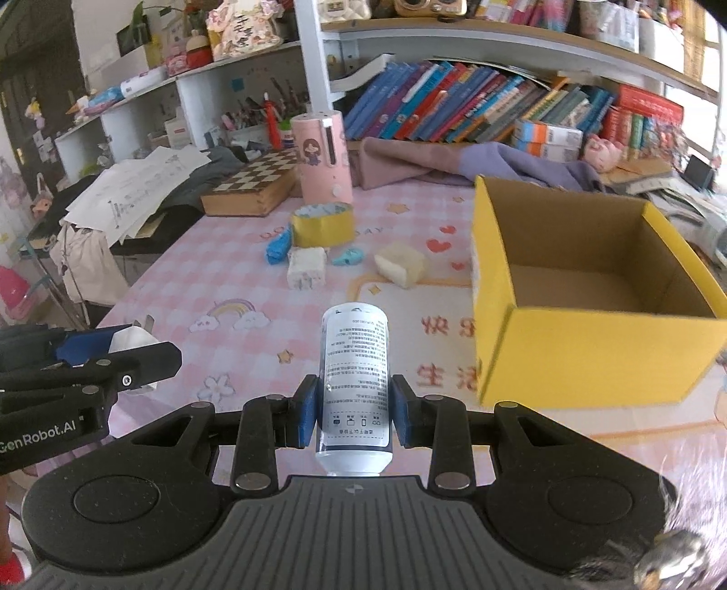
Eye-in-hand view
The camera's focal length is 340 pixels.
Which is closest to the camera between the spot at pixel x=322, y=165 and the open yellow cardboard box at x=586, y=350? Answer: the open yellow cardboard box at x=586, y=350
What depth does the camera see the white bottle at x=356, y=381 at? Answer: 0.129 m
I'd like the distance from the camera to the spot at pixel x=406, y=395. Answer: 0.109 m
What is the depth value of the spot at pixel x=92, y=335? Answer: 0.149 m
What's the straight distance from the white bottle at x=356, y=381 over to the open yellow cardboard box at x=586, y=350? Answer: 0.180 m
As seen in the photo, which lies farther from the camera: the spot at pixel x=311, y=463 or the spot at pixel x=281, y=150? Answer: the spot at pixel x=281, y=150
